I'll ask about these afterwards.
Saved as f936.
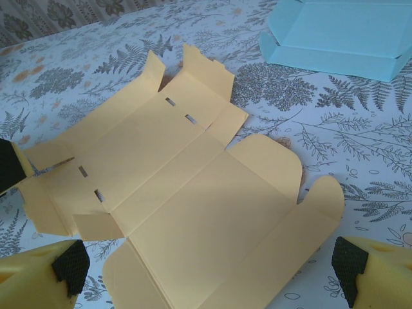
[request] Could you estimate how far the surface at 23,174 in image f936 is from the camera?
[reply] From where the picture was taken, the surface at 23,174 in image f936 is about 21.6 cm away.
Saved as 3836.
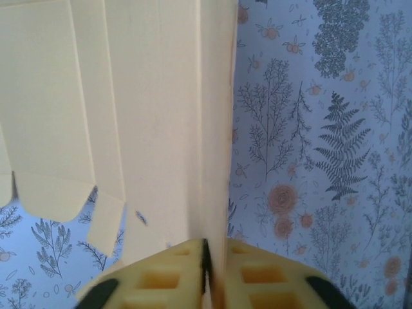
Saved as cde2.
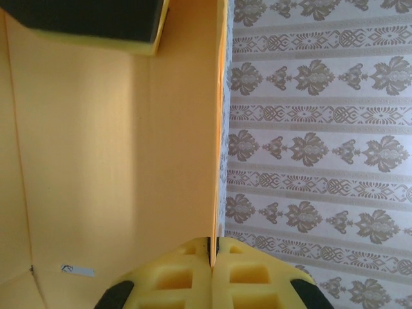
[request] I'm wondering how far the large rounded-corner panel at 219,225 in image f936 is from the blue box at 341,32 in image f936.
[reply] The large rounded-corner panel at 219,225 in image f936 lies at a distance from the blue box at 341,32 in image f936 of about 30.6 cm.
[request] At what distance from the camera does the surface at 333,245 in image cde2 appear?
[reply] The surface at 333,245 in image cde2 sits 50.8 cm from the camera.
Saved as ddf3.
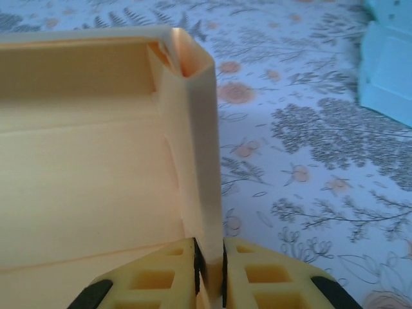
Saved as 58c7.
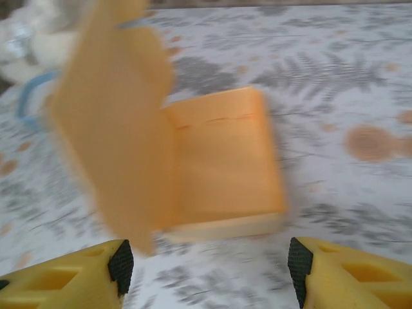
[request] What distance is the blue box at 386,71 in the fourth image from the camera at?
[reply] The camera is separated from the blue box at 386,71 in the fourth image by 27.4 cm.
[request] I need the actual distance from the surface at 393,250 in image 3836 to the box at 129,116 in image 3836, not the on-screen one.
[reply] Taking depth into account, the surface at 393,250 in image 3836 and the box at 129,116 in image 3836 are 48.4 cm apart.
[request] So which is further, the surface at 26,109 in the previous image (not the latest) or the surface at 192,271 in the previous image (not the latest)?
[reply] Measured from the camera, the farther of the surface at 26,109 in the previous image (not the latest) and the surface at 192,271 in the previous image (not the latest) is the surface at 26,109 in the previous image (not the latest).
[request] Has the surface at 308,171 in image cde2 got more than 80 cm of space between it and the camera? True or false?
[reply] false
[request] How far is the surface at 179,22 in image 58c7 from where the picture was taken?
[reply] Along the camera's viewing axis, the surface at 179,22 in image 58c7 is 49.0 cm out.
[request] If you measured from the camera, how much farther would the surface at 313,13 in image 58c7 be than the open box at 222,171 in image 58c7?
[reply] Behind the open box at 222,171 in image 58c7, at a greater camera distance, sits the surface at 313,13 in image 58c7, by 13.2 cm.
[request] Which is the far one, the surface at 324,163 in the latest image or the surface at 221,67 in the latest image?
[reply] Ranking the surface at 324,163 in the latest image and the surface at 221,67 in the latest image by depth, the farther comes out as the surface at 221,67 in the latest image.
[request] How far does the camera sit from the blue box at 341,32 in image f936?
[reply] The blue box at 341,32 in image f936 lies at roughly 33.9 cm from the camera.
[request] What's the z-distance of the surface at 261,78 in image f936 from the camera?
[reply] The depth at the surface at 261,78 in image f936 is 33.5 cm.
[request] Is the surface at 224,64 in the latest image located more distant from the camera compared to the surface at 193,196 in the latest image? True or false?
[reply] true
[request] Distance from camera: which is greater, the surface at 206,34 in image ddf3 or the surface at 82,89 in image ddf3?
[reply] Of the two, the surface at 206,34 in image ddf3 and the surface at 82,89 in image ddf3, the farther is the surface at 206,34 in image ddf3.
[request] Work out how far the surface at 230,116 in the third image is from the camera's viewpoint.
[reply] The depth at the surface at 230,116 in the third image is 55.1 cm.
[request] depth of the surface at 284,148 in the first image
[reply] The camera is separated from the surface at 284,148 in the first image by 26.6 cm.
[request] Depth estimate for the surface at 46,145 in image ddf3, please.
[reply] Measured from the camera, the surface at 46,145 in image ddf3 is 10.7 cm away.
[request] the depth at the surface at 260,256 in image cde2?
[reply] The estimated depth of the surface at 260,256 in image cde2 from the camera is 7.3 cm.
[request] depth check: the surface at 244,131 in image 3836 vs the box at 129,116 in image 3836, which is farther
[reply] Ranking the surface at 244,131 in image 3836 and the box at 129,116 in image 3836 by depth, the farther comes out as the surface at 244,131 in image 3836.
